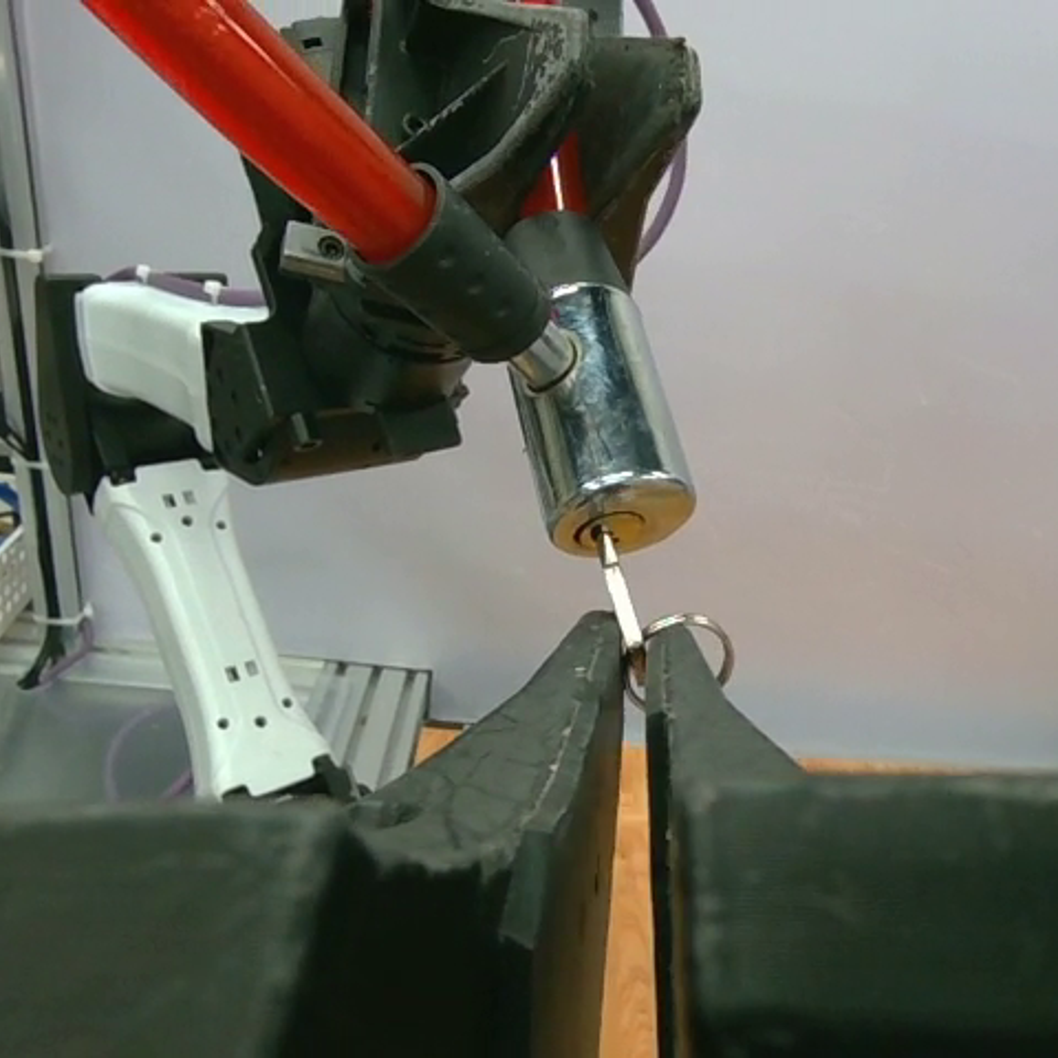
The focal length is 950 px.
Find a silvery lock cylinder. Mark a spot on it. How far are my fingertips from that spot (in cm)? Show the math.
Where the fingertips would meet: at (635, 638), depth ≈ 14.9 cm
Silvery lock cylinder: at (609, 463), depth ≈ 14.7 cm
Ahead = object depth − fingertip depth = 14.7 − 14.9 = -0.2 cm
Right of the fingertips ≈ -0.4 cm
Down from the fingertips ≈ -2.7 cm
Straight-line distance = √(ahead² + right² + down²) = √((-0.2)² + (-0.4)² + (-2.7)²) = 2.7 cm
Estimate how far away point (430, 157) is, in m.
0.193
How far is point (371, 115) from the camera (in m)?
0.209
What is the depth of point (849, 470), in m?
0.782
